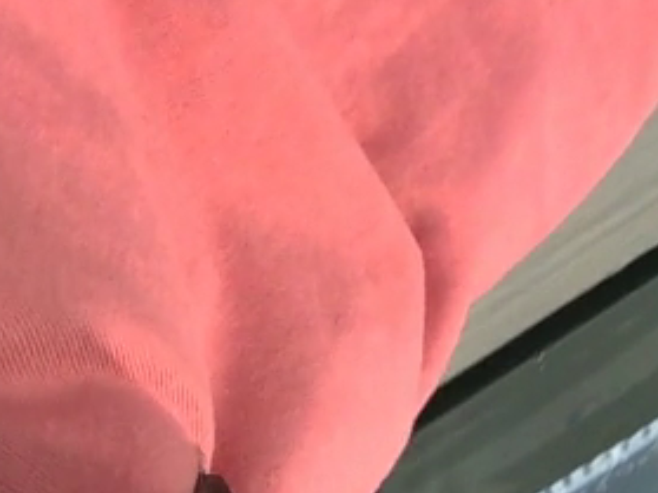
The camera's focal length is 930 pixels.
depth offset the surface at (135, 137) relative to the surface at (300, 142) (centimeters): -3.3
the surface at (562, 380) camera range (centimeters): 39.9
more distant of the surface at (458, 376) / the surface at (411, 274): surface at (458, 376)
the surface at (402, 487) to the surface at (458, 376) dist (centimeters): 6.1
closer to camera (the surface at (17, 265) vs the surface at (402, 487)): surface at (17, 265)
